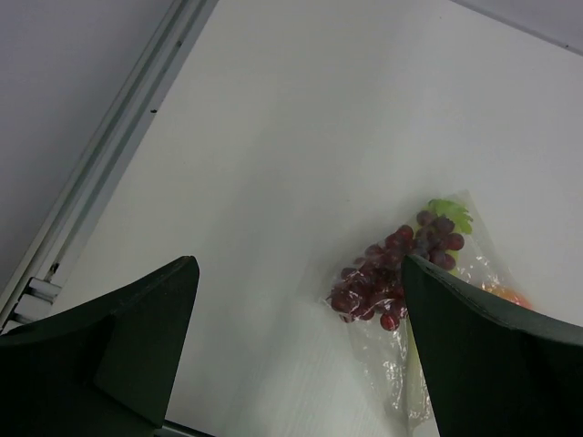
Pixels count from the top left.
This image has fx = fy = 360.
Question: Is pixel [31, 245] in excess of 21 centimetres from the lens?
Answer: yep

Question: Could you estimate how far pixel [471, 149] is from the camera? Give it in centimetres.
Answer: roughly 50.1 centimetres

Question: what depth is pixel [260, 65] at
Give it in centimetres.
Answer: roughly 48.9 centimetres

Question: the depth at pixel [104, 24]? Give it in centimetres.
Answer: roughly 40.3 centimetres

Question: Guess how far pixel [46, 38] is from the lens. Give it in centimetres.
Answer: roughly 33.5 centimetres

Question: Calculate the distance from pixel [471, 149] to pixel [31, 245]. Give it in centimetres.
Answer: roughly 57.7 centimetres

